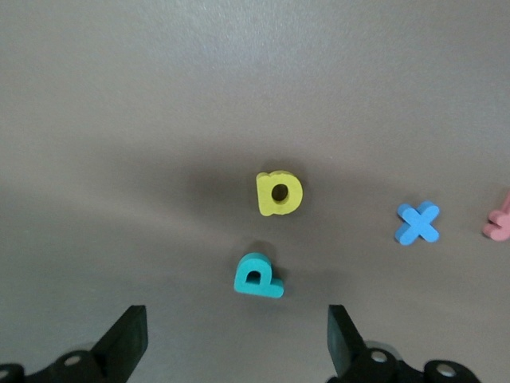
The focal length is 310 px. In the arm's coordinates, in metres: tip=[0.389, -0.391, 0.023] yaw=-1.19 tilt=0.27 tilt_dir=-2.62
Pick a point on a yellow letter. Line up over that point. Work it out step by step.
Yellow letter: pixel (280, 179)
Where the gripper would land: (238, 282)
Error right in the picture ≈ 0.025 m
Error up in the picture ≈ 0.064 m
Picture right, in the arm's axes = (cos(yaw), sin(yaw)) = (cos(-1.19), sin(-1.19)) = (0.372, -0.928)
Picture up, in the arm's axes = (-sin(yaw), cos(yaw)) = (0.928, 0.372)
Move = error right × picture right + error up × picture up = 0.025 × (0.372, -0.928) + 0.064 × (0.928, 0.372) = (0.069, 0.001) m
New position = tip + move = (0.389, -0.391) + (0.069, 0.001) = (0.458, -0.390) m
Length of the move = √(0.069² + 0.001²) = 0.069 m
Already lined up (within 0.02 m)? 0.069 ≥ 0.02, so no
